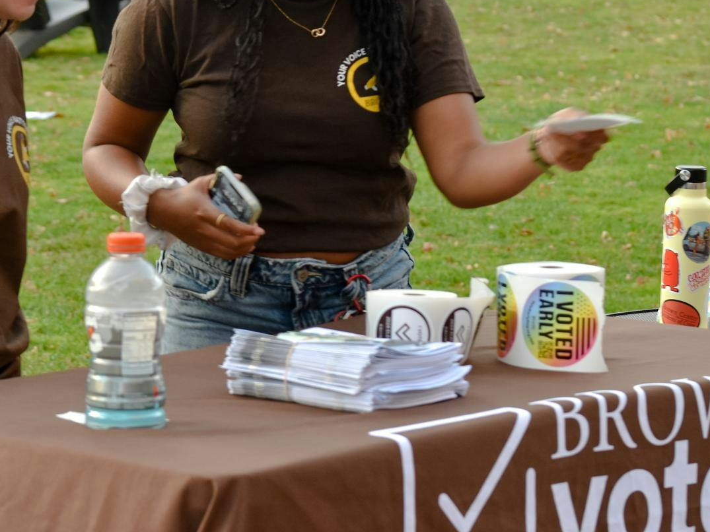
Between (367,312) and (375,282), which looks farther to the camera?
(375,282)

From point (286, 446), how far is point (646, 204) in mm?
6747

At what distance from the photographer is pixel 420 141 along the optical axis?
3.42m

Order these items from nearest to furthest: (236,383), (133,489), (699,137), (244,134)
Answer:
1. (133,489)
2. (236,383)
3. (244,134)
4. (699,137)

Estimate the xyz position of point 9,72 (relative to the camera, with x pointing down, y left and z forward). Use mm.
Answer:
(-345, 617, 2999)

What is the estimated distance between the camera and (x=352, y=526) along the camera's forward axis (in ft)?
7.55

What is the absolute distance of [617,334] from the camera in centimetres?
321

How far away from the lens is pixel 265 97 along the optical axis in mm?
3238

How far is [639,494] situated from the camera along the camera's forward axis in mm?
2691

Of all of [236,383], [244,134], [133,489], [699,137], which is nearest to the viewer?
[133,489]

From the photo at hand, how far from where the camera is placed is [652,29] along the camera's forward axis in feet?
47.4

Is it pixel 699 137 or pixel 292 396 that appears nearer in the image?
pixel 292 396

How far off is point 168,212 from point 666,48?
11195 millimetres

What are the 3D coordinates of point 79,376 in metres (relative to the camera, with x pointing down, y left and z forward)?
(0.18, 0.46, 2.81)

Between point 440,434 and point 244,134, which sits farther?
point 244,134

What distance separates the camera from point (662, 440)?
2.72 meters

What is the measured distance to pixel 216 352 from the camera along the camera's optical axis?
9.91 ft

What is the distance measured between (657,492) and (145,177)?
104 centimetres

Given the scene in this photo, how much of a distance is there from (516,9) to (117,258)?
1326 centimetres

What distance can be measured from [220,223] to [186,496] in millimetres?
744

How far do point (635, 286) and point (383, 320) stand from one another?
4.76 meters

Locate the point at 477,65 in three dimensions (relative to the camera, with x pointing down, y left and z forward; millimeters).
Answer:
(-1545, -939, 12792)

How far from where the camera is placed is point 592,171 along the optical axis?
31.3ft
